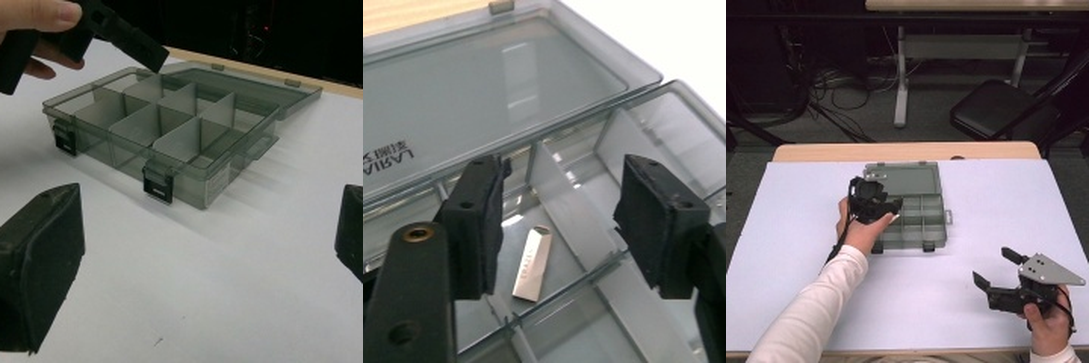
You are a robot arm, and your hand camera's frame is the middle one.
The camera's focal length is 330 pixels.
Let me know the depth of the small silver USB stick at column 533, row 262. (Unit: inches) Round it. 6 in
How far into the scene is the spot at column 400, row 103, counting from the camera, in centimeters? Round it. 20 cm
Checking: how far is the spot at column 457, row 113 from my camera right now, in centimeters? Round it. 20 cm
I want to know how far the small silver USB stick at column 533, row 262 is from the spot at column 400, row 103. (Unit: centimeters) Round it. 12 cm
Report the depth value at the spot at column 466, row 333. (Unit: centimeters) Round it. 14 cm
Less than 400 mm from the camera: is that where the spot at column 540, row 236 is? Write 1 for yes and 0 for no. 1
